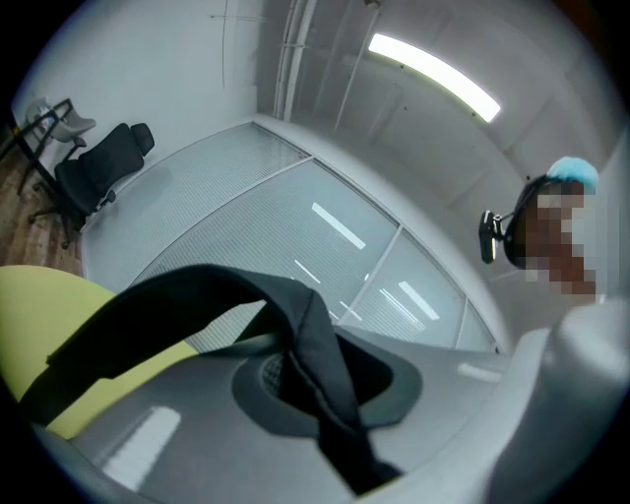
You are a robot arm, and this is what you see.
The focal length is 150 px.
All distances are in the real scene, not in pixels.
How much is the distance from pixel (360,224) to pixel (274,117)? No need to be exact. Somewhere around 210 centimetres.
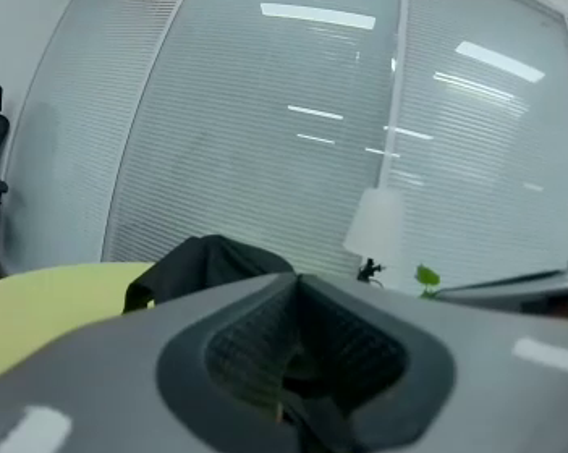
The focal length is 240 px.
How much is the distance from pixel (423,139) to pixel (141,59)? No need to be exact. Somewhere around 139 centimetres.
